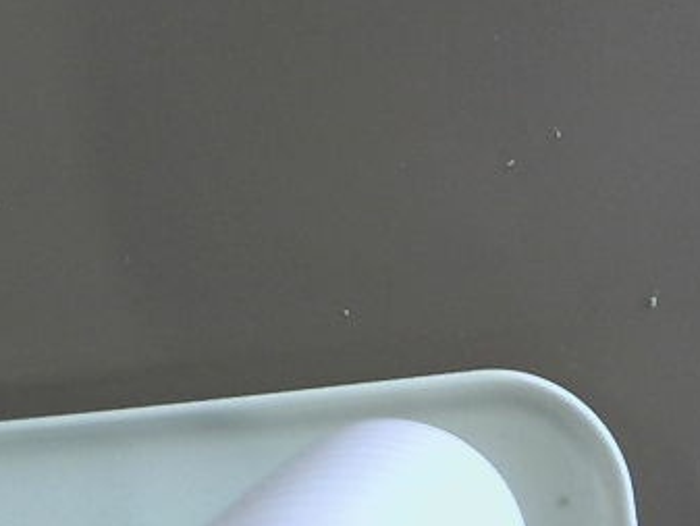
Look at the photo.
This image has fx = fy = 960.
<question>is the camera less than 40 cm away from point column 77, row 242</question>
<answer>yes</answer>
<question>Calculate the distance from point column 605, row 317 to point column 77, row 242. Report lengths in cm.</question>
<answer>15.5 cm</answer>
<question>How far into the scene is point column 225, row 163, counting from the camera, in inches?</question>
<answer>11.1 in</answer>
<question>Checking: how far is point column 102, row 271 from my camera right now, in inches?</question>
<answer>11.5 in</answer>
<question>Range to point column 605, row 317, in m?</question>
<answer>0.254 m</answer>
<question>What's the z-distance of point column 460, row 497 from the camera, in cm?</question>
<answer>19.8 cm</answer>
